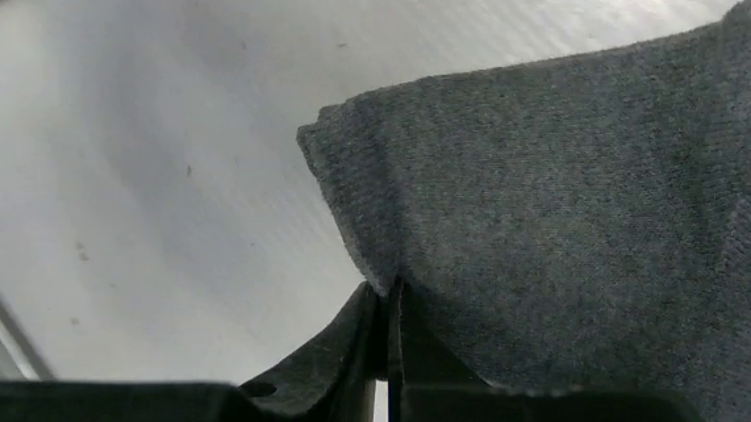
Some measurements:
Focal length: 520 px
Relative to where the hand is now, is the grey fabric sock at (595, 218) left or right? Right.
